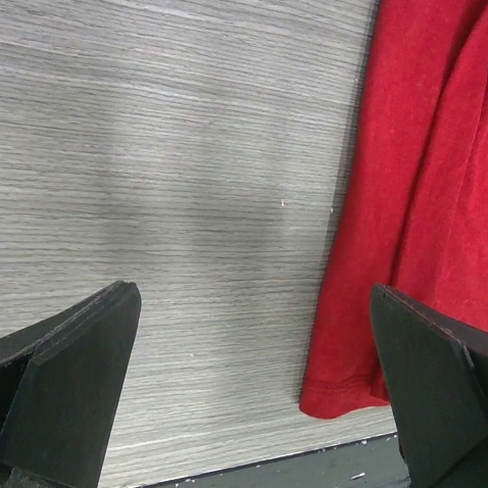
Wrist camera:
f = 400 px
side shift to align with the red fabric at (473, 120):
right: 14.6 cm
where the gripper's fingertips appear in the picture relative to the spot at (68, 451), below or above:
above
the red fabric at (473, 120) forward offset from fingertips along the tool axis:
15.3 cm
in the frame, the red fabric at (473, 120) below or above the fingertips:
above
